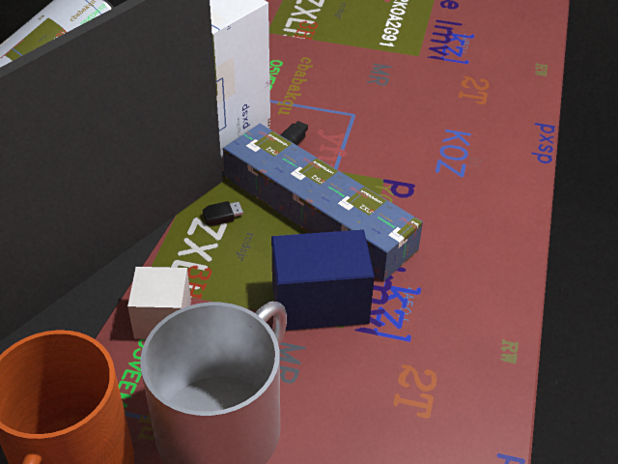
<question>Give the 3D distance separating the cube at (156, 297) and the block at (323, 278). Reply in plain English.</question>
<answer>Straight-line distance, the cube at (156, 297) to the block at (323, 278): 12.8 centimetres.</answer>
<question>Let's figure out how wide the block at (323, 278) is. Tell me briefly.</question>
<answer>The block at (323, 278) is approximately 7.7 centimetres in width.</answer>
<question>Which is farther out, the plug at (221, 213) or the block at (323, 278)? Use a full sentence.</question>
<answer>Measured from the camera, the farther of the plug at (221, 213) and the block at (323, 278) is the plug.</answer>
